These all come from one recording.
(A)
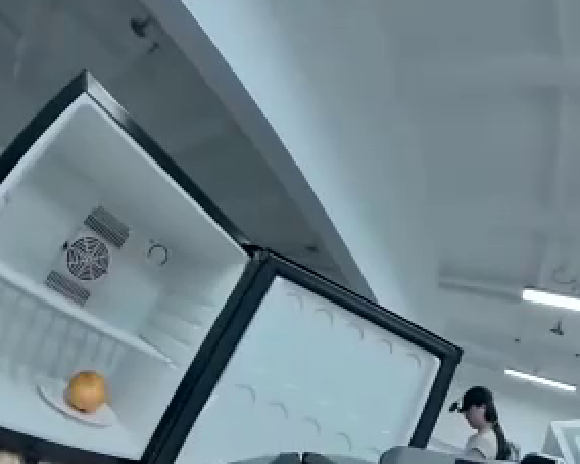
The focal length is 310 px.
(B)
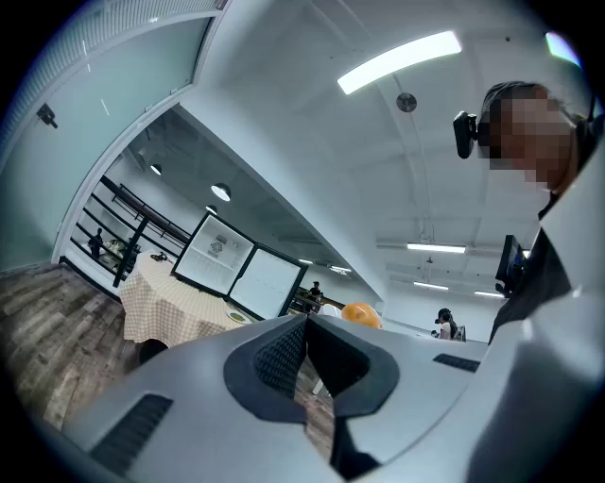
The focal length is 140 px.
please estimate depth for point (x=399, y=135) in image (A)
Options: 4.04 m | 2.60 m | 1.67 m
2.60 m
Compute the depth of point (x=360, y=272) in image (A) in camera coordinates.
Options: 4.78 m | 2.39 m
2.39 m
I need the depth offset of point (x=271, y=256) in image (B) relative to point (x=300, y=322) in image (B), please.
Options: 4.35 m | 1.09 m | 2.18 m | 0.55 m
0.55 m
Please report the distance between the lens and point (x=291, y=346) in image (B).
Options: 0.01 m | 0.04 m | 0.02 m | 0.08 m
0.08 m
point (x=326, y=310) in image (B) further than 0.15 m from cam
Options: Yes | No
Yes
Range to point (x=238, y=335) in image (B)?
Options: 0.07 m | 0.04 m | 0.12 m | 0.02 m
0.07 m
